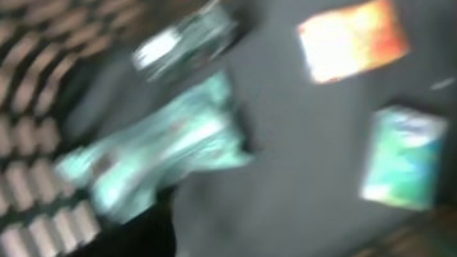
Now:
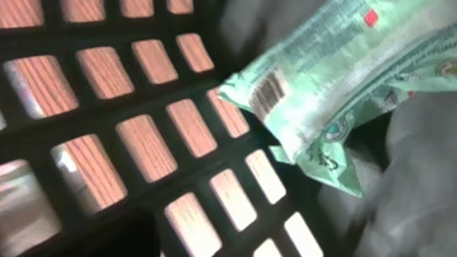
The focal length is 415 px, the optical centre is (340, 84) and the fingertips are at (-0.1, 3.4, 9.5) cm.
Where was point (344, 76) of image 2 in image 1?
[156, 157]
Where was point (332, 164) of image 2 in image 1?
[139, 206]
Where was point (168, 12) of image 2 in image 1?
[35, 108]
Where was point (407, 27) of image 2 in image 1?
[195, 133]
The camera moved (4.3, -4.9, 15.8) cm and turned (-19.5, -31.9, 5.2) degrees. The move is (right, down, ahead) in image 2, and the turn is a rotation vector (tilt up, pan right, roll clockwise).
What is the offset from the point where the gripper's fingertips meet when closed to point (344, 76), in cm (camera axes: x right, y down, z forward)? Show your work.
Match in image 1: (156, 157)
Lens distortion: small
Corrected for the turn = (156, 157) rotated by (19.5, 31.9, -5.2) degrees = (401, 16)
Parallax in y = 16 − 76 = -60 px
Pixels from centre = 16 − 84 = -68 px
Depth = (focal length × move down − pixels from centre × move ahead) / parallax = (415 × (-4.9) − (-68) × 15.8) / (-60) = (-2033.5 − (-1074.4)) / (-60) = -959.1 / (-60) = 16.0 cm
Right of the camera = (x − centre x) × depth / focal length = (344 − 340) × 16.0 / 415 = 0.2 cm
Down from the camera = (y − centre y) × depth / focal length = (76 − 84) × 16.0 / 415 = -0.3 cm
From the fingertips = (right, down, depth) − fingertips = (0.2, -0.3, 16.0) − (-0.1, 3.4, 9.5) = (0.3, -3.7, 6.5) cm
Between the fingers? no
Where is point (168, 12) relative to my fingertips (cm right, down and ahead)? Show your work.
Match in image 1: (35, 108)
Lens distortion: small
Corrected for the turn = (35, 108) rotated by (19.5, 31.9, -5.2) degrees = (302, -17)
Parallax in x = 302 − 168 = 134 px
Pixels from centre = 302 − 340 = -38 px
Depth = (focal length × move right − pixels from centre × move ahead) / parallax = (415 × 4.3 − (-38) × 15.8) / 134 = (1784.5 − (-600.4)) / 134 = 2384.9 / 134 = 17.8 cm
Right of the camera = (x − centre x) × depth / focal length = (168 − 340) × 17.8 / 415 = -7.4 cm
Down from the camera = (y − centre y) × depth / focal length = (12 − 84) × 17.8 / 415 = -3.1 cm
From the fingertips = (right, down, depth) − fingertips = (-7.4, -3.1, 17.8) − (-0.1, 3.4, 9.5) = (-7.3, -6.5, 8.3) cm
Between the fingers? no
